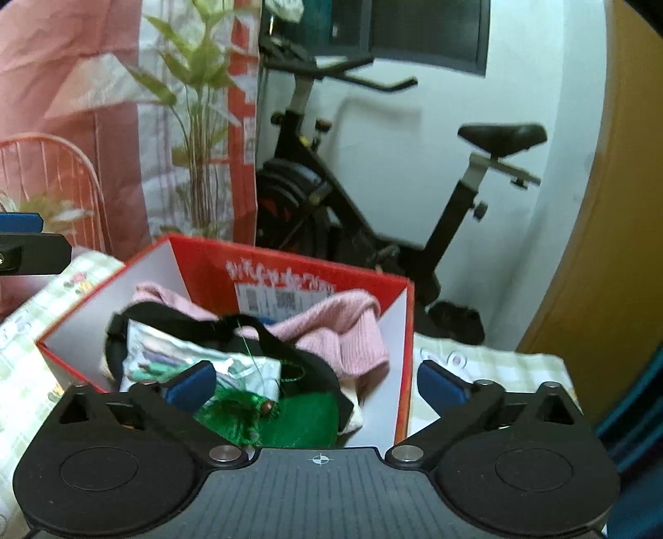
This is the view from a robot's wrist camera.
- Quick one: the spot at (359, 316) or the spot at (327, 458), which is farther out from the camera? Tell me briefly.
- The spot at (359, 316).
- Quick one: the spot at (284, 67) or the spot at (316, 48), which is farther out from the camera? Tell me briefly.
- The spot at (316, 48).
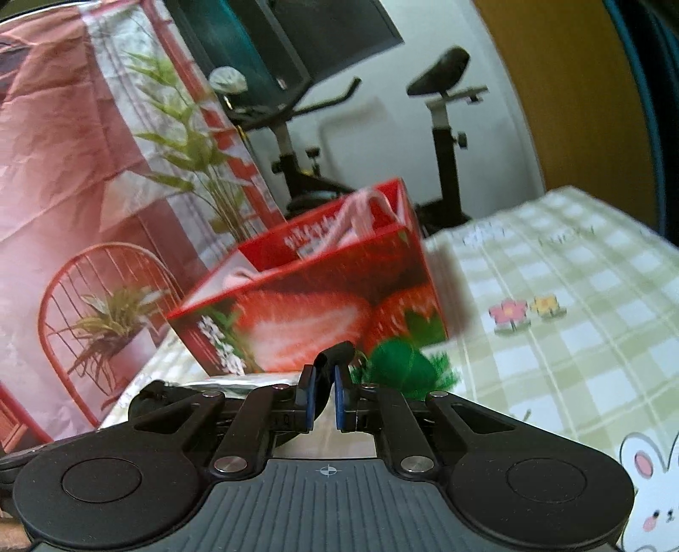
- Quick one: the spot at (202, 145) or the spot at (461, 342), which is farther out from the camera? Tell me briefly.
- The spot at (202, 145).
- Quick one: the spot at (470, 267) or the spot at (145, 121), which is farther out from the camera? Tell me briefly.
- The spot at (145, 121).
